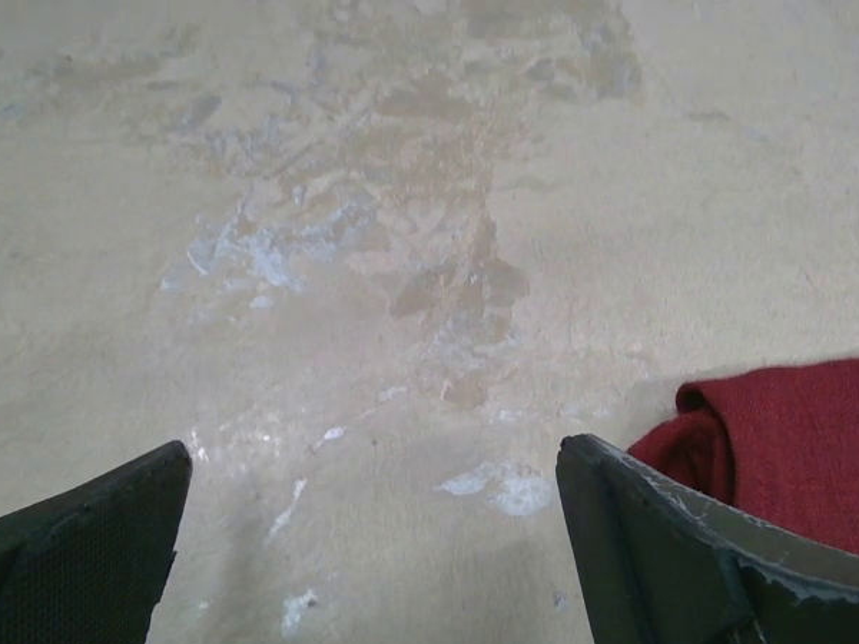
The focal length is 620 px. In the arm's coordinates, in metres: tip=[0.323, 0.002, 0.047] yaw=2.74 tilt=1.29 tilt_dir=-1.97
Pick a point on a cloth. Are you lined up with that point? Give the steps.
Cloth: pixel (853, 447)
Spot straight below the gripper: (386, 490)
Gap right in the image ~ 0.124 m
Gap up in the image ~ 0.005 m
Image right, in the arm's axes = (cos(yaw), sin(yaw)) = (cos(2.74), sin(2.74)) = (-0.920, 0.391)
Image up, in the arm's axes = (-sin(yaw), cos(yaw)) = (-0.391, -0.920)
Move = gap right * image right + gap up * image up = 0.124 * (-0.920, 0.391) + 0.005 * (-0.391, -0.920) = (-0.116, 0.044) m
Target = tip + move = (0.323, 0.002) + (-0.116, 0.044) = (0.207, 0.046) m
Distance to move = sqrt((-0.116)**2 + 0.044**2) = 0.124 m
Lined up (within 0.02 m)? 0.124 >= 0.02, so no
